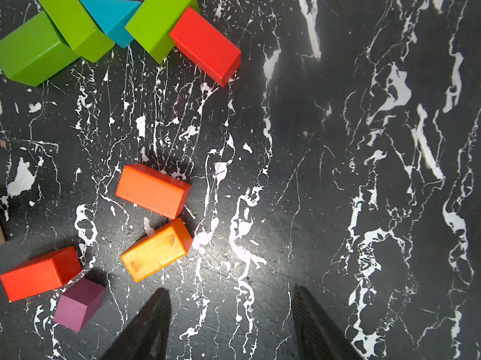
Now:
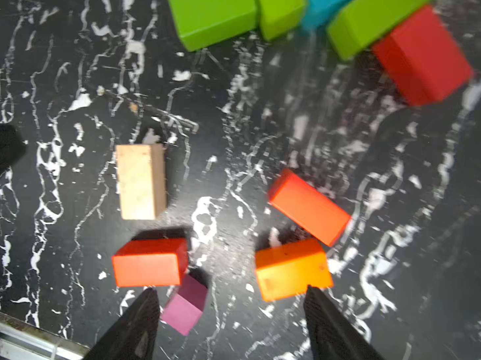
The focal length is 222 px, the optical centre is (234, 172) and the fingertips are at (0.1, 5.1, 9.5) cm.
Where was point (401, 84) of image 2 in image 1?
[205, 71]
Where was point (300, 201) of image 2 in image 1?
[139, 188]
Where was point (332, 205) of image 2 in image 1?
[166, 185]
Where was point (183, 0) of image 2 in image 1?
[1, 47]
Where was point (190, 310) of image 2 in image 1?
[78, 307]
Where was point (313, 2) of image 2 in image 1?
[100, 26]
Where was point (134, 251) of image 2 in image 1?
[19, 266]
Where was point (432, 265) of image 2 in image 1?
[284, 215]
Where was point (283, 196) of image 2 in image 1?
[125, 187]
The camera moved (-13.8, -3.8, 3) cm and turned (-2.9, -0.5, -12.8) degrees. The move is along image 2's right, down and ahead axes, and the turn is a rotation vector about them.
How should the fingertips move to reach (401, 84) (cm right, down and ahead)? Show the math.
In image 1: (205, 71)
Lens distortion: small
Without the rotation = (205, 71) rotated by (2.9, 0.5, 12.8) degrees = (231, 53)
Parallax in x = 231 - 401 = -170 px
Pixels from centre = 231 - 234 = -3 px
Depth = (focal length * move right - pixels from centre * move ahead) / parallax = (222 * (-13.8) - (-3) * 3) / (-170) = (-3063.6 - (-9)) / (-170) = -3054.6 / (-170) = 18.0 cm
Right of the camera ~ 13.7 cm
Down from the camera ~ -6.7 cm
Offset = (right, down, depth) - fingertips = (13.7, -6.7, 18.0) - (0.1, 5.1, 9.5) = (13.6, -11.8, 8.5) cm
Would closing now pinch that exact spot? no
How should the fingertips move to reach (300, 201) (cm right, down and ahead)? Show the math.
In image 1: (139, 188)
Lens distortion: small
Without the rotation = (139, 188) rotated by (2.9, 0.5, 12.8) degrees = (141, 156)
Parallax in x = 141 - 300 = -159 px
Pixels from centre = 141 - 234 = -93 px
Depth = (focal length * move right - pixels from centre * move ahead) / parallax = (222 * (-13.8) - (-93) * 3) / (-159) = (-3063.6 - (-279)) / (-159) = -2784.6 / (-159) = 17.5 cm
Right of the camera ~ 5.2 cm
Down from the camera ~ 2.1 cm
Offset = (right, down, depth) - fingertips = (5.2, 2.1, 17.5) - (0.1, 5.1, 9.5) = (5.1, -3.0, 8.0) cm
Would closing now pinch that exact spot? no
